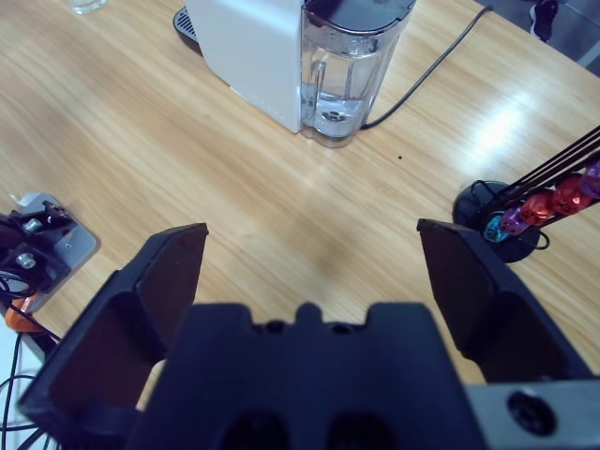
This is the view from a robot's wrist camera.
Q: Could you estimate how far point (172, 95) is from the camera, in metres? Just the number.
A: 0.397
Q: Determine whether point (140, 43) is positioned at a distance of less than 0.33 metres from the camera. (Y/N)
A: N
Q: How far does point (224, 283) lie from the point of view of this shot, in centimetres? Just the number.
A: 32.8
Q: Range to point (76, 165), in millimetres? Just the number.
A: 361
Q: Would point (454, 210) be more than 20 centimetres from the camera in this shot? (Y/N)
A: Y
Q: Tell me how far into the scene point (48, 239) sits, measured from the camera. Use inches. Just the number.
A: 12.4
